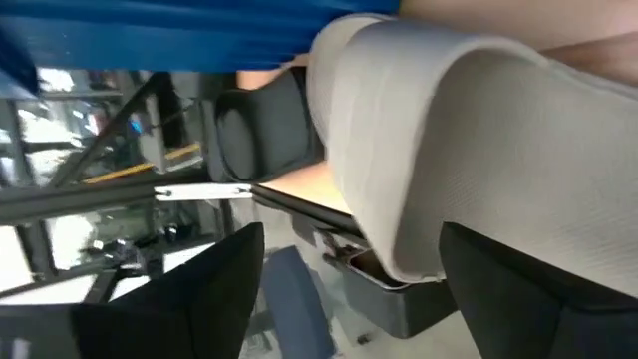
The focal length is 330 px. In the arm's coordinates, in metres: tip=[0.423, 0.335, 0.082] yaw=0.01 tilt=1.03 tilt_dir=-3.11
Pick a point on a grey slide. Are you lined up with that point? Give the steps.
Grey slide: pixel (479, 136)
Spot straight below the gripper: (495, 189)
Offset right in the image ≈ -0.012 m
Offset up in the image ≈ 0.022 m
Image right, in the arm's axes = (cos(yaw), sin(yaw)) = (cos(0.01), sin(0.01)) = (1.000, 0.010)
Image up, in the arm's axes = (-sin(yaw), cos(yaw)) = (-0.010, 1.000)
Move = offset right × image right + offset up × image up = -0.012 × (1.000, 0.010) + 0.022 × (-0.010, 1.000) = (-0.012, 0.022) m
Target = tip + move = (0.423, 0.335) + (-0.012, 0.022) = (0.411, 0.357) m
Distance to move = √((-0.012)² + 0.022²) = 0.025 m
Lined up (within 0.02 m)? 0.025 ≥ 0.02, so no
